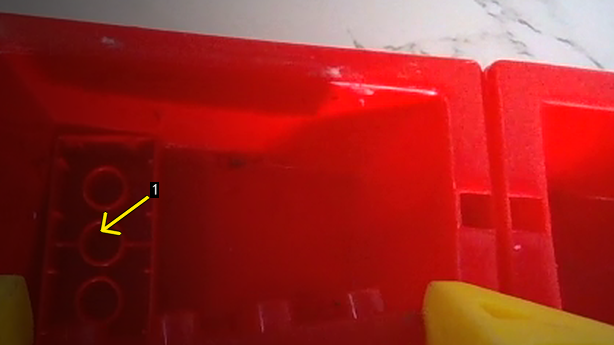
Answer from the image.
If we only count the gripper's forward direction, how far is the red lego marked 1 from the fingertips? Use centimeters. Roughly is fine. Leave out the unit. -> 7
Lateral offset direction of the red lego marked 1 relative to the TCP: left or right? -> left
